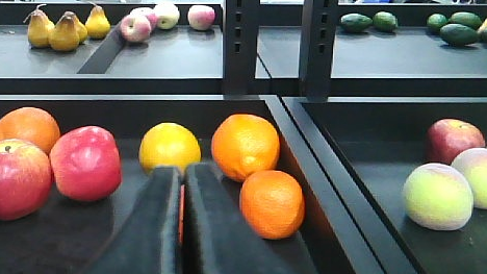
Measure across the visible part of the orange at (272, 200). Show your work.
Real size: about 7.4 cm
Endpoints: (272, 170), (272, 239)
Size in the image = 239 - 170 = 69 px
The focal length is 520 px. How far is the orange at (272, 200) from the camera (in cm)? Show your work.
Depth = focal length * real size / size in the image = 520 * 7.4 / 69 = 55.8 cm
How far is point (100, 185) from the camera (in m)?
0.617
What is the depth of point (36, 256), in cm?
55.1
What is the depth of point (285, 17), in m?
1.590
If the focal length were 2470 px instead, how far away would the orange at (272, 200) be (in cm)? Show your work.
Depth = focal length * real size / size in the image = 2470 * 7.4 / 69 = 264.9 cm
